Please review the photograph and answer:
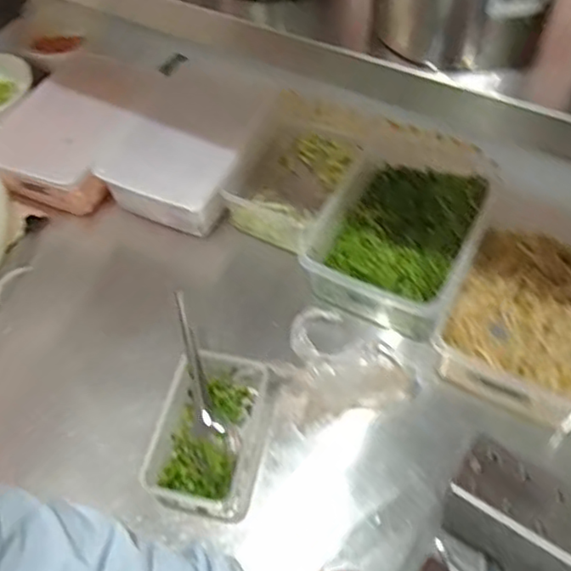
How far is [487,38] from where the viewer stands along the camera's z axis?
464mm

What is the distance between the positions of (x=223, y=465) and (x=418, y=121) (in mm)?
502

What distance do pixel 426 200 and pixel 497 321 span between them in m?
0.160

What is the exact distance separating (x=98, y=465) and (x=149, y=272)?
0.333 m

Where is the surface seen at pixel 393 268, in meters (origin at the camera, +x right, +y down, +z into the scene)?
(0.120, -0.020, 0.711)

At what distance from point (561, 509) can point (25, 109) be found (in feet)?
2.373

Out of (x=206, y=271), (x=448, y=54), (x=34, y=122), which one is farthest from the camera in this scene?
(x=206, y=271)

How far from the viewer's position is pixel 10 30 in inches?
37.88

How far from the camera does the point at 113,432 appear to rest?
2.178 ft

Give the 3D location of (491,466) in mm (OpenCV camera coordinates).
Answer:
(161, 139, 523)

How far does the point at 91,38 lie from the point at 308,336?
24.13 inches

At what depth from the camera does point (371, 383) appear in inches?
24.83

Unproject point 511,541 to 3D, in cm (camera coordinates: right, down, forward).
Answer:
(17.0, 19.1, 51.3)

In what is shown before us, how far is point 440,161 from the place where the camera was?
852mm

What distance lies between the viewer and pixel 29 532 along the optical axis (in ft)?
1.215

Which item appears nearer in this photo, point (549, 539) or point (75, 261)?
point (549, 539)

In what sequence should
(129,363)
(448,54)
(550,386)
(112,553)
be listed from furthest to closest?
(129,363), (550,386), (448,54), (112,553)

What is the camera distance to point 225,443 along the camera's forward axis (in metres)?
0.615

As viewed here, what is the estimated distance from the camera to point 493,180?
0.699 metres

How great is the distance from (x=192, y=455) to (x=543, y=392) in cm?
33.1

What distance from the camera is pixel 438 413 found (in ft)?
3.129
